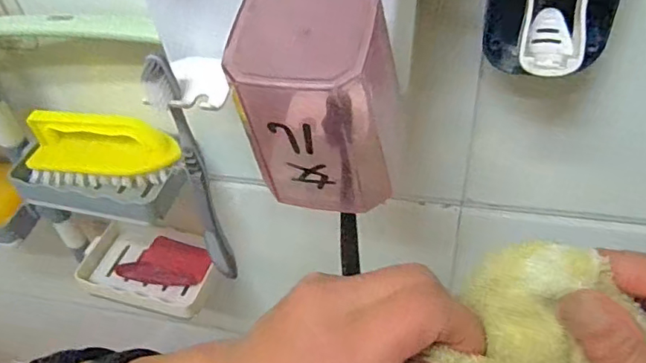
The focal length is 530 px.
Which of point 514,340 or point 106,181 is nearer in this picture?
point 514,340

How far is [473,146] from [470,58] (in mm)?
77

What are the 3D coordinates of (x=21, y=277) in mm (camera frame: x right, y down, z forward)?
(-548, 175, 965)

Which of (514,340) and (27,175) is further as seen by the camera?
(27,175)

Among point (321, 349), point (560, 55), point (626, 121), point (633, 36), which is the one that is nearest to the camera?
point (321, 349)

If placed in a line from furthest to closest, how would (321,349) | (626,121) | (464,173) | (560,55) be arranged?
(464,173), (626,121), (560,55), (321,349)

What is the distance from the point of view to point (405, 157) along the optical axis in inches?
16.29

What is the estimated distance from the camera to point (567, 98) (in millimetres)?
357

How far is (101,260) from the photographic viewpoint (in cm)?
55.3

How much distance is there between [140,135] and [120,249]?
19.8cm

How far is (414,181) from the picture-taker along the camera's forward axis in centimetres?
43.2

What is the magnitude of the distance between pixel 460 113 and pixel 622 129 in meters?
0.111

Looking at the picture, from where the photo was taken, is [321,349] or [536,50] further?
[536,50]

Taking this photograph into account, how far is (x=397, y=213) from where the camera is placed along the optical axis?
18.26 inches

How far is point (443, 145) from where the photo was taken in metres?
0.403

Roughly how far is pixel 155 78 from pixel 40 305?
2.999 ft

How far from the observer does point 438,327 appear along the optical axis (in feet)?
0.639

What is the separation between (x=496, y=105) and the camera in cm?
37.1

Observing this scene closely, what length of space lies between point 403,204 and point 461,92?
0.410 ft

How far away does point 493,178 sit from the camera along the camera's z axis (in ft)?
1.381

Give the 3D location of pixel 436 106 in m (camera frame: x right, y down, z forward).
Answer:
(0.081, -0.053, 0.378)

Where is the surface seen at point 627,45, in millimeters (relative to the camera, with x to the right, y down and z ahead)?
(186, -83, 324)

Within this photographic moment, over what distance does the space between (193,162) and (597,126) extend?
0.901 feet
